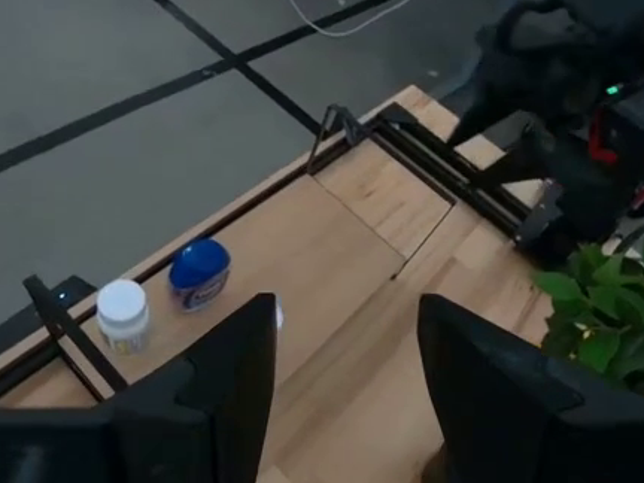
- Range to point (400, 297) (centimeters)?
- 70 cm.
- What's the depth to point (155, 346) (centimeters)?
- Maybe 52 cm.
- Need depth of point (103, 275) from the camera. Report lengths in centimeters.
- About 147 cm.
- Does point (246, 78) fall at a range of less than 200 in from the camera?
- yes
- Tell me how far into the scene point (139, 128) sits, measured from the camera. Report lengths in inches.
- I'd estimate 72 in.
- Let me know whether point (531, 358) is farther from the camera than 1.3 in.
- yes
